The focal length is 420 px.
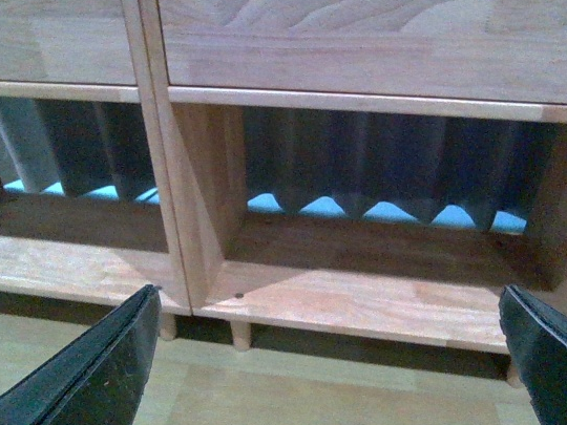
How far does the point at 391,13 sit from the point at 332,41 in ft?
0.199

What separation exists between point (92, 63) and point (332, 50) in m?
0.274

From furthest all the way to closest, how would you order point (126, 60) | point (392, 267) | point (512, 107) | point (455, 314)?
point (392, 267) → point (455, 314) → point (126, 60) → point (512, 107)

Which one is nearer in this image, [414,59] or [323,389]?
[414,59]

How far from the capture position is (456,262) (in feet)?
2.538

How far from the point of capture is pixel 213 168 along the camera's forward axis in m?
0.650

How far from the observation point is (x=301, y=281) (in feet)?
2.419

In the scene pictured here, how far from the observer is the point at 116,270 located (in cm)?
75.2

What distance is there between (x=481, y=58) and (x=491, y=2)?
0.049 meters

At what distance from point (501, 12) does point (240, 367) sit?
623 millimetres

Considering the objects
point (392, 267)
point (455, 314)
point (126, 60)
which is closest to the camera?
point (126, 60)

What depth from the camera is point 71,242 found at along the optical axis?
2.687 ft

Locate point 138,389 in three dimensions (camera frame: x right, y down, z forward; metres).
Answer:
(-0.031, 0.038, 0.091)

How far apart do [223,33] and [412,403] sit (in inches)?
23.63

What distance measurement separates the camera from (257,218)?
0.880 meters

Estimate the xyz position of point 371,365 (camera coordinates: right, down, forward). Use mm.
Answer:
(148, 259, 704)

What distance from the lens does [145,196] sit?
0.930 metres

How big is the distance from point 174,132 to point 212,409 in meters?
0.440

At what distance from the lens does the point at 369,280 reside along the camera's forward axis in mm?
738

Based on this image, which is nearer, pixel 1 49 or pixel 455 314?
pixel 1 49

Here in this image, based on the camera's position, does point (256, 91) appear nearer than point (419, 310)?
Yes

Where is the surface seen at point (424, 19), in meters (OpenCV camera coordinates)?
(0.133, -0.182, 0.386)

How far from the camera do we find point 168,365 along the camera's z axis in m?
0.715
